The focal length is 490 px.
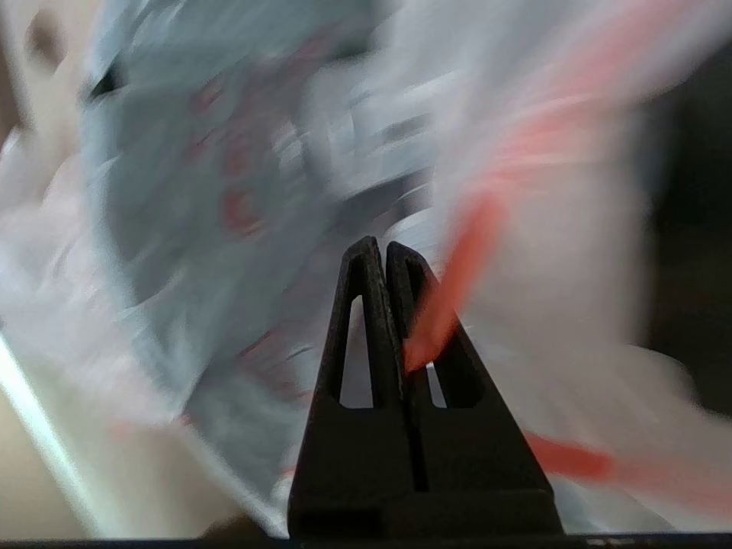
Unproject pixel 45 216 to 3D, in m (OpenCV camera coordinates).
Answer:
(-0.354, -0.064, 0.525)

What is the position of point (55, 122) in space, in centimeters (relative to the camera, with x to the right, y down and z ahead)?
(-40.6, -19.9, 62.3)

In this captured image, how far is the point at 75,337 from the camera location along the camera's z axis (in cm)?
53.3

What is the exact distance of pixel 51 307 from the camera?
0.517 m

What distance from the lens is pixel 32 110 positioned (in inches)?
24.94

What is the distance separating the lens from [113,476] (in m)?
0.870

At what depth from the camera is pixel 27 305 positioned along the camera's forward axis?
1.704 ft

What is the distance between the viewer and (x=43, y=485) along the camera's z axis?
1000 mm

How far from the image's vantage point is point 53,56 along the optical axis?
58.9cm

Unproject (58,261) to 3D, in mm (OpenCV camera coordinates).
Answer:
(-326, -13, 505)

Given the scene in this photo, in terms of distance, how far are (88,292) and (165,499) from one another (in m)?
0.477

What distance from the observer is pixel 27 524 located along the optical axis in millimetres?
982

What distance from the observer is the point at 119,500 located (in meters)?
0.888
